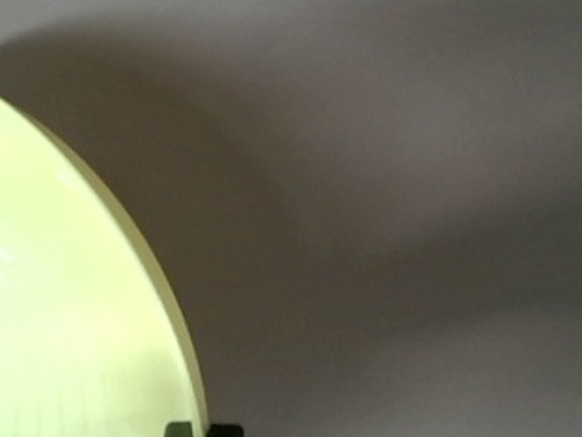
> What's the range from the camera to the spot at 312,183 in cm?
24.3 cm.
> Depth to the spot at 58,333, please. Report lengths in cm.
18.3 cm.
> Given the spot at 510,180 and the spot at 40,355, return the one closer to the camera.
The spot at 40,355.
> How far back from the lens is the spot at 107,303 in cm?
17.5 cm.
